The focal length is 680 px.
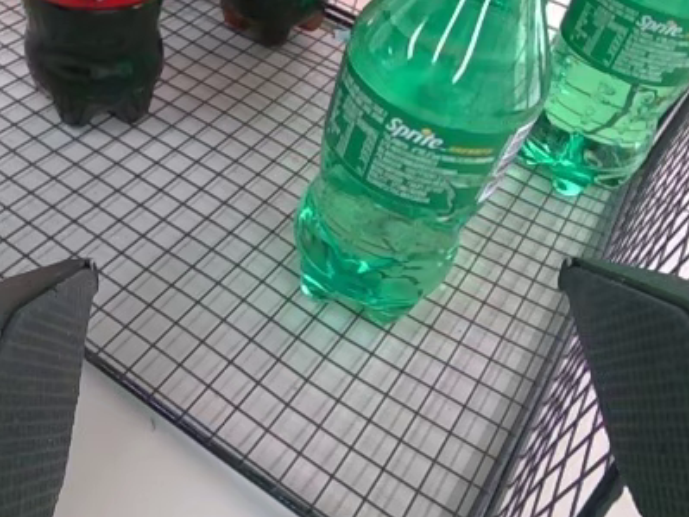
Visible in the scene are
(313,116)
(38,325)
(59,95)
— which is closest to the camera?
(38,325)

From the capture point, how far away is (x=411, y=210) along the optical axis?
21.9 cm

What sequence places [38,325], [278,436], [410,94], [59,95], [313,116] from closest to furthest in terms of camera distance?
[38,325] → [410,94] → [278,436] → [59,95] → [313,116]

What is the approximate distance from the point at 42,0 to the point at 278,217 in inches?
5.24

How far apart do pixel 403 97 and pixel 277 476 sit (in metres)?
0.13

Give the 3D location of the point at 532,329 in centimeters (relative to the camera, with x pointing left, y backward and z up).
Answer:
(-7.9, -30.1, -3.0)

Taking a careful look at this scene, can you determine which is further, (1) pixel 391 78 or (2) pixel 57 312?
(1) pixel 391 78

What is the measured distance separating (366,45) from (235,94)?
0.17m

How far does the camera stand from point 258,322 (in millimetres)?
269

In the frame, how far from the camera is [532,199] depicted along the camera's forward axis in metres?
0.36

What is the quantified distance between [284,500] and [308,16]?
262 mm

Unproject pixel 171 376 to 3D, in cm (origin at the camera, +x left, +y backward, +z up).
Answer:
(6.2, -24.3, -4.2)

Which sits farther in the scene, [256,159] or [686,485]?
[256,159]

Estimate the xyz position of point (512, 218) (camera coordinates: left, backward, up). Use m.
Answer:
(-0.081, -0.344, 0.020)

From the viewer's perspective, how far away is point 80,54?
10.78 inches

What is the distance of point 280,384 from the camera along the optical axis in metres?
0.25

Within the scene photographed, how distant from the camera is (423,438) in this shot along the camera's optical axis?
254mm

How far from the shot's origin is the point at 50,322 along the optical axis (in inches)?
3.15

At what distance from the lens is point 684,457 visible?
7.8 cm

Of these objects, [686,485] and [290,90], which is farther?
[290,90]

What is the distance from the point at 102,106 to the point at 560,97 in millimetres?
211

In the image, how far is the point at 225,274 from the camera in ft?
0.92

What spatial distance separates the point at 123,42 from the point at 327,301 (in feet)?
0.46
